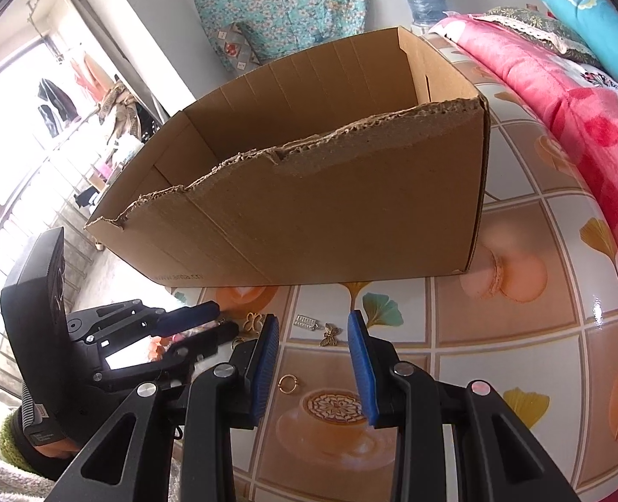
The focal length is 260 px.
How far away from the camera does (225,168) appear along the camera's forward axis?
0.104 meters

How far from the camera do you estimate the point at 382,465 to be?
10.1 cm

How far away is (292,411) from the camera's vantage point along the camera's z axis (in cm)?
13.8

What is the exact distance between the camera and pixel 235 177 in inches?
4.25

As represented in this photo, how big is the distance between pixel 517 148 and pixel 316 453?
0.909 feet

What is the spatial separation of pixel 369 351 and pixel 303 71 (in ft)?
0.940

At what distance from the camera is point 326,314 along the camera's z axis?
170 mm

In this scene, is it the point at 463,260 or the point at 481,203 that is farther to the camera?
the point at 463,260

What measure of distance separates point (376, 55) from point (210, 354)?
311 millimetres

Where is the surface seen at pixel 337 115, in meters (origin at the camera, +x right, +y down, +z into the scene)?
(0.034, -0.163, 0.286)

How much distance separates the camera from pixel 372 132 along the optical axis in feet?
0.267

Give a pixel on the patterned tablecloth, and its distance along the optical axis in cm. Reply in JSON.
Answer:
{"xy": [507, 317], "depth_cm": 11.6}

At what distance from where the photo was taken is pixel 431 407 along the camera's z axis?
57 mm

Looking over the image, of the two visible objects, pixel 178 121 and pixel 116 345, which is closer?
pixel 116 345

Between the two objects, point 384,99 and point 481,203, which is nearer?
point 481,203

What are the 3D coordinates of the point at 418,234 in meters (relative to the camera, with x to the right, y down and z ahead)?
(0.054, -0.008, 0.122)

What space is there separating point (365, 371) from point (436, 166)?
0.078 metres

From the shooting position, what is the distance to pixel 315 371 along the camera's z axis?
0.491 feet
